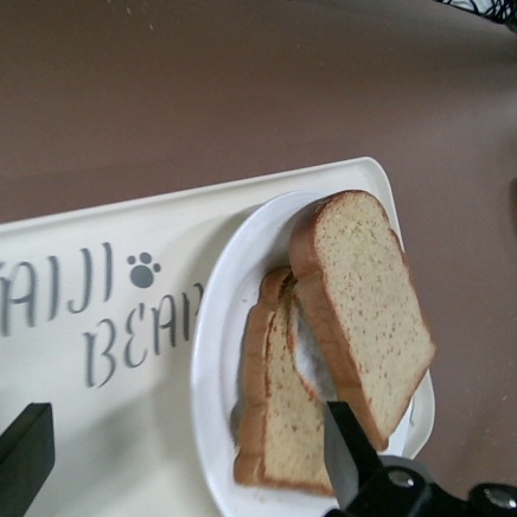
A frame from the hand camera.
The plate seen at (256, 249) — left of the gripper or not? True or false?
False

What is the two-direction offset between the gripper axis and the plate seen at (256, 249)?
Go 3.3 centimetres to the right and 4.5 centimetres up.

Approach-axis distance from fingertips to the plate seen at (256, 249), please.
Approximately 12.0 centimetres.

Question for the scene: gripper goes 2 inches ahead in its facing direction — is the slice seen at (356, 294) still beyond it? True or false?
True

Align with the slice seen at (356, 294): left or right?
It's right for the slice seen at (356, 294).

